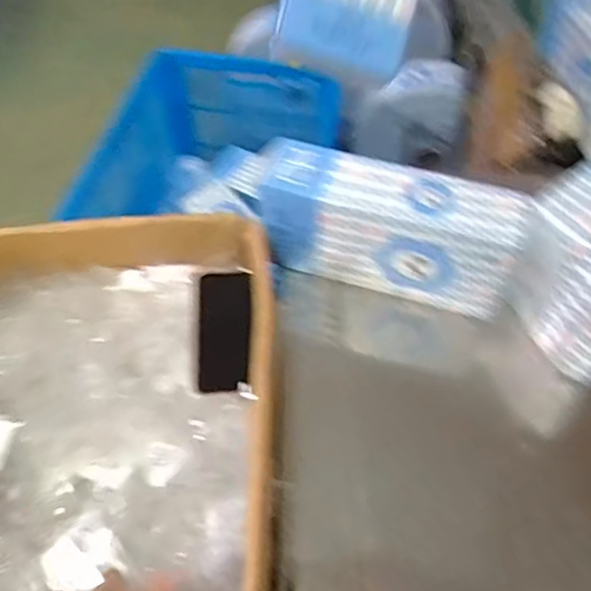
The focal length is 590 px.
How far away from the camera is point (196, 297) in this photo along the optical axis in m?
0.74

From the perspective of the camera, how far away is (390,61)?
0.75 meters

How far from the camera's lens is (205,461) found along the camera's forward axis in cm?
69.4

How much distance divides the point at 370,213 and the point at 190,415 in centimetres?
31.5

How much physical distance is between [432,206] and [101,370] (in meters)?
0.43

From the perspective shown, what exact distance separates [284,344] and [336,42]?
387mm

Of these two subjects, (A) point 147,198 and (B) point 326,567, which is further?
(A) point 147,198

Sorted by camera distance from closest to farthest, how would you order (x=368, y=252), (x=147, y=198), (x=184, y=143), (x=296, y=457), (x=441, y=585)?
(x=441, y=585), (x=296, y=457), (x=368, y=252), (x=147, y=198), (x=184, y=143)

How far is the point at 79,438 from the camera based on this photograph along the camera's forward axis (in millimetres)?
708

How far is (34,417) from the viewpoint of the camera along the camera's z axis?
711mm

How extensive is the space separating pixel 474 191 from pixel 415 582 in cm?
42.7

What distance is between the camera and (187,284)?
29.82 inches

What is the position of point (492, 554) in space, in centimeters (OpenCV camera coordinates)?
(20.0, 26.1, 59.5)

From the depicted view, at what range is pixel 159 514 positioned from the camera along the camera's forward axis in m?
0.70

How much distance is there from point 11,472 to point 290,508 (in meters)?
0.32

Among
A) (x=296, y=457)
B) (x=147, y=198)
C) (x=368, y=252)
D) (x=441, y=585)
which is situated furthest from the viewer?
(x=147, y=198)

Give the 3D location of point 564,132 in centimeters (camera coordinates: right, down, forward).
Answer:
(41.7, -25.3, 86.4)

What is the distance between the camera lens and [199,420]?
70.1 cm

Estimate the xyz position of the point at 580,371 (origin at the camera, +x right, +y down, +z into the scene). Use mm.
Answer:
(346, 92, 691)

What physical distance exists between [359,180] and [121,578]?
1.711ft

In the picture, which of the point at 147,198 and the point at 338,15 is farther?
the point at 147,198

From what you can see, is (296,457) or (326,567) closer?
(326,567)

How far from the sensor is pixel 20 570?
2.228ft
